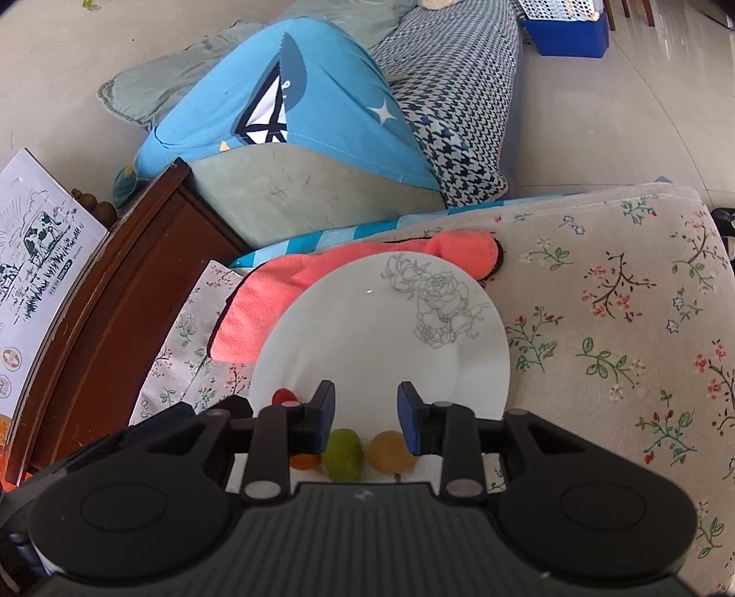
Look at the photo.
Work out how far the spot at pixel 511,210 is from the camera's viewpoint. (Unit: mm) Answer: 269
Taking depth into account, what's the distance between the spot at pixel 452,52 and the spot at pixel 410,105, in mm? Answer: 343
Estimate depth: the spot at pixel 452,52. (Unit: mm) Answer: 508
